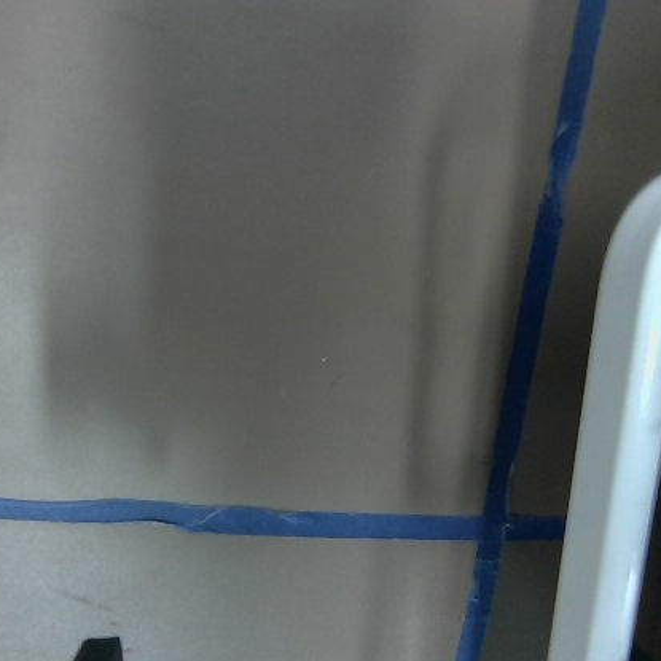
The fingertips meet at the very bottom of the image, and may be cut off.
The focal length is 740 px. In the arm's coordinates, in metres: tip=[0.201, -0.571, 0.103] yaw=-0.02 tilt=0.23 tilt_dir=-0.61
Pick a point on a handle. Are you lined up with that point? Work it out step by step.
Handle: pixel (617, 480)
Where the gripper would land: (262, 476)
Gap right in the image ≈ 0.054 m
Gap up in the image ≈ 0.038 m
Image right, in the arm's axes = (cos(yaw), sin(yaw)) = (cos(-0.02), sin(-0.02)) = (1.000, -0.020)
Image up, in the arm's axes = (-sin(yaw), cos(yaw)) = (0.020, 1.000)
Move = gap right × image right + gap up × image up = 0.054 × (1.000, -0.020) + 0.038 × (0.020, 1.000) = (0.055, 0.037) m
Goal = tip + move = (0.201, -0.571) + (0.055, 0.037) = (0.256, -0.534) m
Length of the move = √(0.055² + 0.037²) = 0.066 m
Lined up (within 0.02 m)? 0.066 ≥ 0.02, so no
